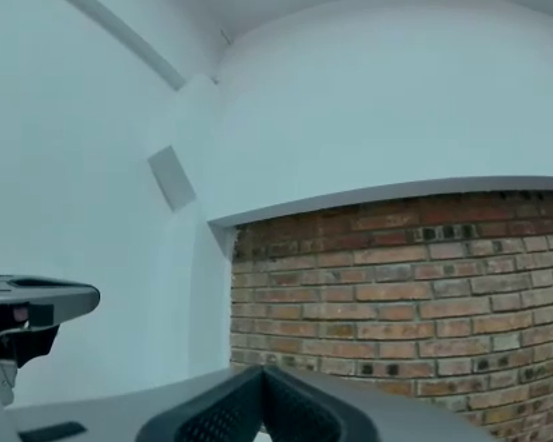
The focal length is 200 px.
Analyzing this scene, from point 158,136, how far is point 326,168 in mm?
686

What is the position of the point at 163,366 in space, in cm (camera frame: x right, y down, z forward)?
(-39.6, 49.6, 51.9)

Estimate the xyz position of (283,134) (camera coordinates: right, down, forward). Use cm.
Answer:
(3.0, -32.8, 75.8)

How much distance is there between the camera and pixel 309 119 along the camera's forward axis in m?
0.740

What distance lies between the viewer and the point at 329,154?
65.0cm

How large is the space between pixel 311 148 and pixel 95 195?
0.715 metres

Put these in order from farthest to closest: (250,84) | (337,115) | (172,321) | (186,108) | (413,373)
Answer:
(250,84) → (186,108) → (337,115) → (172,321) → (413,373)

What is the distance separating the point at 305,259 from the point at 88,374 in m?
0.795

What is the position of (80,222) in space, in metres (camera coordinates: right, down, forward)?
(-0.568, -0.026, 0.446)

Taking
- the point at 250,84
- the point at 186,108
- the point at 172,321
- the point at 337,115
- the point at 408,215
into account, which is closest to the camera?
the point at 172,321

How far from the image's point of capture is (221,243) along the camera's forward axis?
81.0cm

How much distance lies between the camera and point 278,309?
2.203 feet

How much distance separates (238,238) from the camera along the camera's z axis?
860mm

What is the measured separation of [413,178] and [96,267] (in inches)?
37.49

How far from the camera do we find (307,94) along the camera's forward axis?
2.623ft

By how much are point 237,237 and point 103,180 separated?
553 mm

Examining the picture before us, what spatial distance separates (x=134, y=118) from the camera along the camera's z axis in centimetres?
68.4

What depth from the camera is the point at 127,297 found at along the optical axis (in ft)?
1.731

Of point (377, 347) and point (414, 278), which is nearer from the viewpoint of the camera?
point (377, 347)

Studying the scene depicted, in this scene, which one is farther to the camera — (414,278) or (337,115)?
(337,115)

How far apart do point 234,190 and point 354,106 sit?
53.1 cm

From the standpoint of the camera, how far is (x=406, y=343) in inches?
18.79

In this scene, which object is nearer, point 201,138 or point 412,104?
point 412,104
